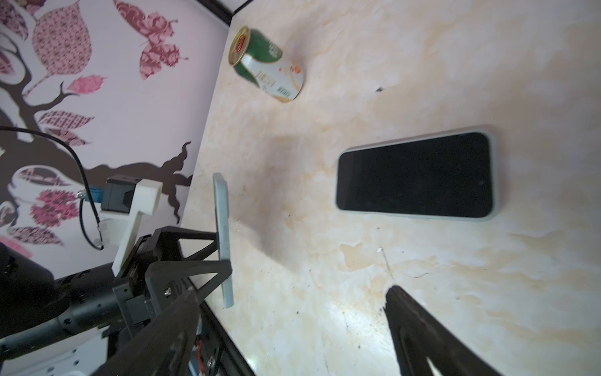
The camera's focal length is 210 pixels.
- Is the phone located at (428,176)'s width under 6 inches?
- yes
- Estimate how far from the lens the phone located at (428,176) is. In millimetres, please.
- Depth: 201 millimetres.
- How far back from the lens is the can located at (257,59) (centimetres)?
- Estimated at 30 centimetres.
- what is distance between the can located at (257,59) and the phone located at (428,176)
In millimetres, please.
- Around 257 millimetres, point to point.
